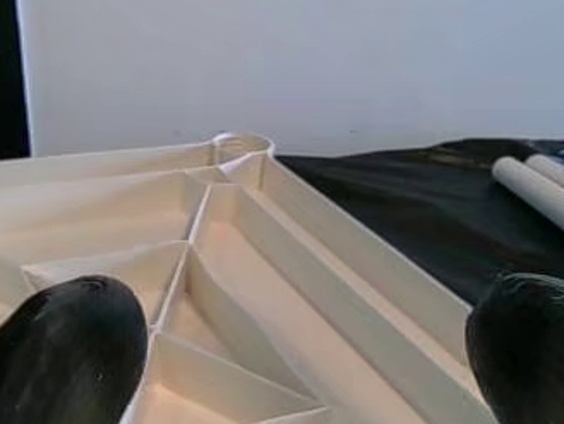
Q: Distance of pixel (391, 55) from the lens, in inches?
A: roughly 32.6 inches
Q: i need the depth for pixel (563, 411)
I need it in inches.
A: roughly 3.0 inches
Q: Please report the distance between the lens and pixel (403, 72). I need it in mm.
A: roughly 845 millimeters
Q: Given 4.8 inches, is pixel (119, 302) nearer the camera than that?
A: yes
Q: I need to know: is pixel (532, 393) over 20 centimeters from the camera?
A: no
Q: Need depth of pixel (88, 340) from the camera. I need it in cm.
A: roughly 8.1 centimeters
